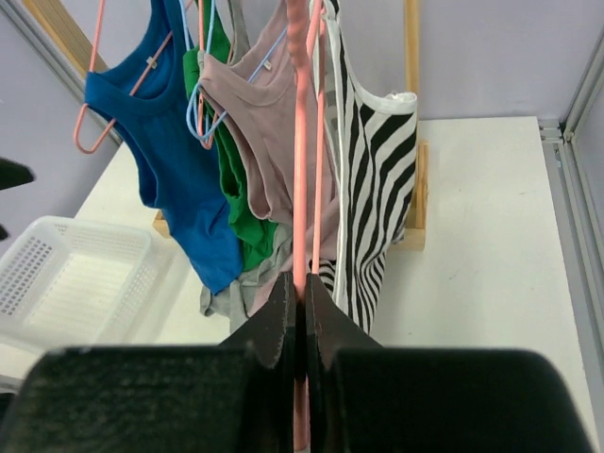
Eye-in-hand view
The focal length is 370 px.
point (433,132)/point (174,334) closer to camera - Point (174,334).
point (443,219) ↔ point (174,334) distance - 56 centimetres.
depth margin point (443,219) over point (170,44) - 11 centimetres.
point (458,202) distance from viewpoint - 72 centimetres.
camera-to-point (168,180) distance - 62 centimetres.
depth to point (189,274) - 77 centimetres.
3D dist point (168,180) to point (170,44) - 22 centimetres.
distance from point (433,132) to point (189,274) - 62 centimetres.
